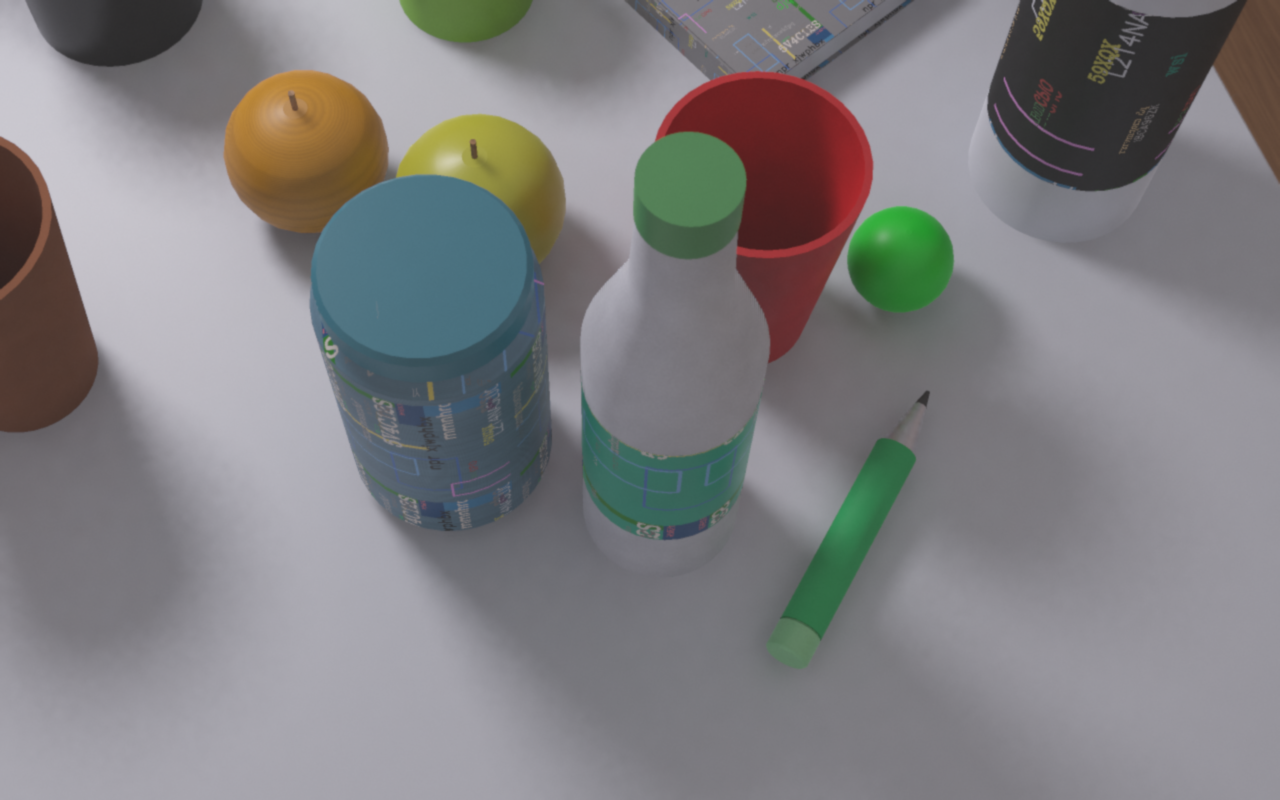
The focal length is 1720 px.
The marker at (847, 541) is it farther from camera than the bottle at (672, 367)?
Yes
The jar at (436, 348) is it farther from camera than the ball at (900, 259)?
No
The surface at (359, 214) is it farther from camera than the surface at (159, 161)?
No
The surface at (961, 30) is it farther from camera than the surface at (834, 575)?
Yes
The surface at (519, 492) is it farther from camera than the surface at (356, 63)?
No
